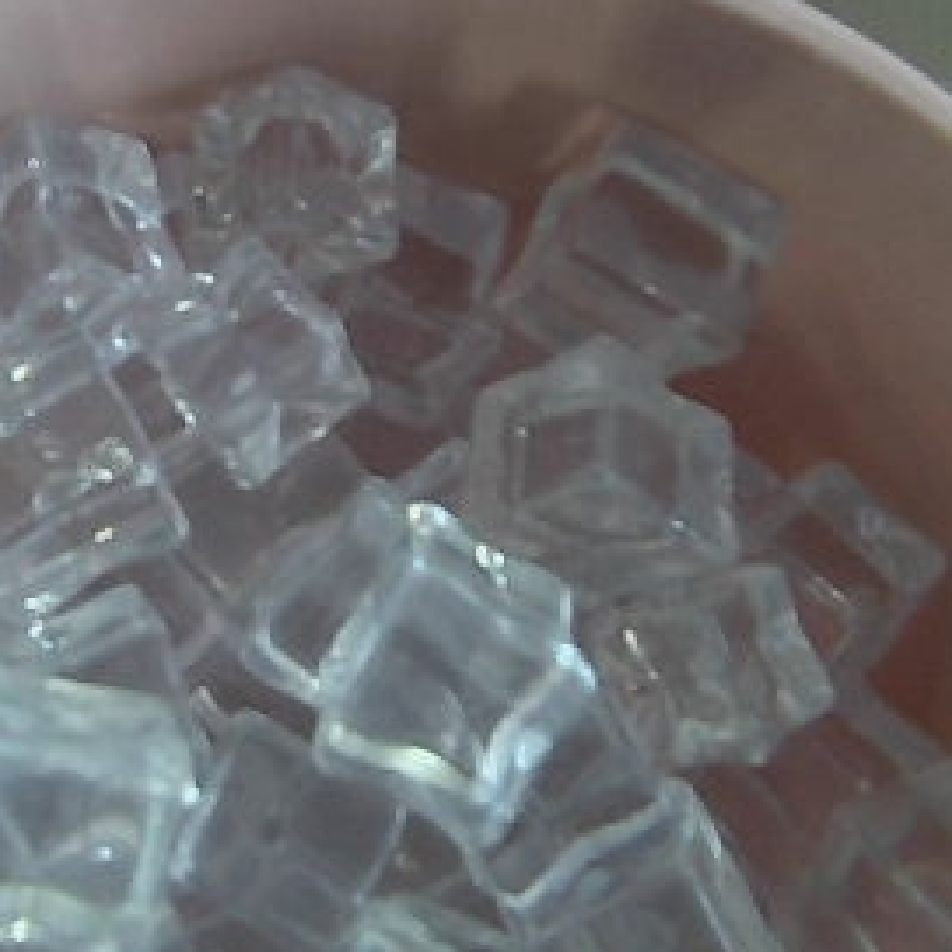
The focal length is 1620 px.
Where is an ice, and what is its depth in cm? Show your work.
Position in the image: (652, 243)
Edge pixels: (541, 210), (749, 310)
Apparent size = sqrt((749 - 541)^2 + (310 - 210)^2) = 231 px
Real size ≈ 2.6 cm
Distance from the camera = focal length * real size / apparent size = 1620 * 2.6 / 231 = 18.2 cm
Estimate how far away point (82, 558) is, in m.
0.184
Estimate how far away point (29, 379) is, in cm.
18.3
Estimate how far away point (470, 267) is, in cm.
19.0
